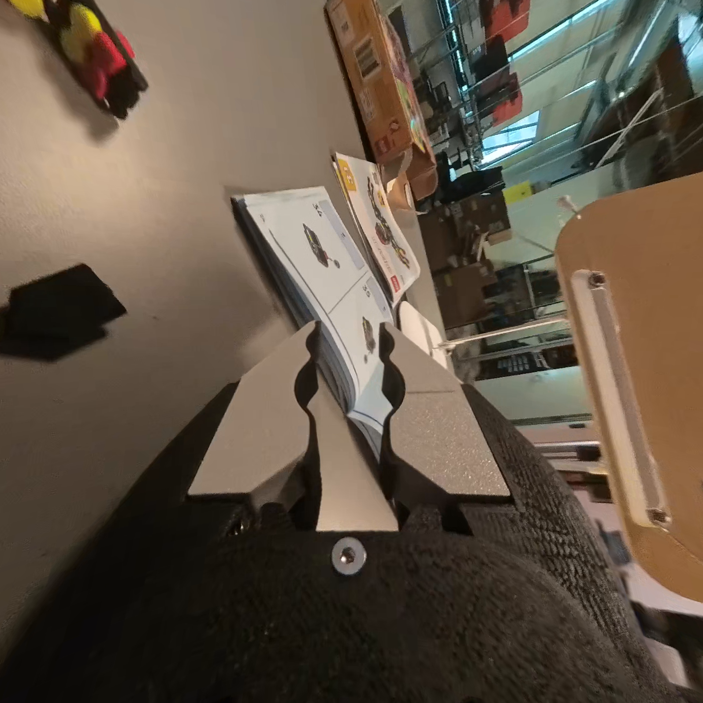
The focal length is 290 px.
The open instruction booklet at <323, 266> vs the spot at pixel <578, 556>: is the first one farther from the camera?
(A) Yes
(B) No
A

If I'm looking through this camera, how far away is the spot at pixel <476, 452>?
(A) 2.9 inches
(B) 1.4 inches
A

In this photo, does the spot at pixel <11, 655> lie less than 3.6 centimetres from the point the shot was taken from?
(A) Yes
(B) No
B

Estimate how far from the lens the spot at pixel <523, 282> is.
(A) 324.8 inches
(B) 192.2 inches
B

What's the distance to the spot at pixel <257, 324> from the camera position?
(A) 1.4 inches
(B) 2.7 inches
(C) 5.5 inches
C

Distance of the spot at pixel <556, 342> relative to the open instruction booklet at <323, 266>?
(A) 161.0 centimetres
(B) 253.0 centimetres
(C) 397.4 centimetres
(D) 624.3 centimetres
C

